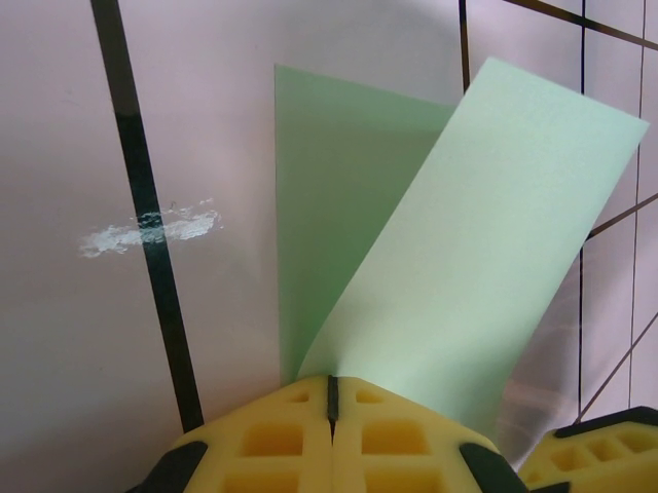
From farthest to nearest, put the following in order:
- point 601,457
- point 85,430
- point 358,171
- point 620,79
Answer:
point 620,79
point 601,457
point 358,171
point 85,430

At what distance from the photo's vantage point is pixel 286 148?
84 mm

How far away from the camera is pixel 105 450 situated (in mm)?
66

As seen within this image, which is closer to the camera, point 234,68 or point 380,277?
point 234,68

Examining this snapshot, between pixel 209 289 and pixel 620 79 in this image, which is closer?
pixel 209 289

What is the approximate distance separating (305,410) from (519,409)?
0.132 meters

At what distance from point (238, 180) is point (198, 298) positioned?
0.92 inches

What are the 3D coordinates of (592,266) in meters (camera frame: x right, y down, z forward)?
(0.142, 0.009, 0.215)

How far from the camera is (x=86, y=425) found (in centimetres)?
6.4

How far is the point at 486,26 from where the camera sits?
129mm

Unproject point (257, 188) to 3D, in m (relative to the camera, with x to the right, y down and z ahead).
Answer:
(-0.014, -0.012, 0.080)

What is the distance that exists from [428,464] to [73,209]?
0.213 ft

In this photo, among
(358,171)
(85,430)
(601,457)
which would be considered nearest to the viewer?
(85,430)

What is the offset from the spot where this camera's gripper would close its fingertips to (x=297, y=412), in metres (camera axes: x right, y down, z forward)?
(-0.007, -0.004, -0.020)

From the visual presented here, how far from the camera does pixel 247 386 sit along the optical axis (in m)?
0.083

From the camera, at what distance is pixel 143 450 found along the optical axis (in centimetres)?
7.0

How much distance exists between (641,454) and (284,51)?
0.160 metres

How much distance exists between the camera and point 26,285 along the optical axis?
57mm

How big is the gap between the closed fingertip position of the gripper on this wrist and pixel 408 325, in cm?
2.8

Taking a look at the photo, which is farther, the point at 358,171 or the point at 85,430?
the point at 358,171

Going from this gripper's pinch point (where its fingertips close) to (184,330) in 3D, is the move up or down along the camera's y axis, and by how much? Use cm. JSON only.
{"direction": "up", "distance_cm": 2.0}

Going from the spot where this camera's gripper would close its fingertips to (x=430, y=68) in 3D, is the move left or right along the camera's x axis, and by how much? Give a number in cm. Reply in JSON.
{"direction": "right", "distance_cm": 2.7}

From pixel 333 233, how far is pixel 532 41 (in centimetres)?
11.9

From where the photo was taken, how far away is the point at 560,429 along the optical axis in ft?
0.502

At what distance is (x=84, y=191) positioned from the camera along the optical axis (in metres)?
0.061

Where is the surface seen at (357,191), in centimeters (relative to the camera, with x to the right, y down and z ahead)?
(0.7, -1.4, 9.8)

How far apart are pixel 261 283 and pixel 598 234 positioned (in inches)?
8.30
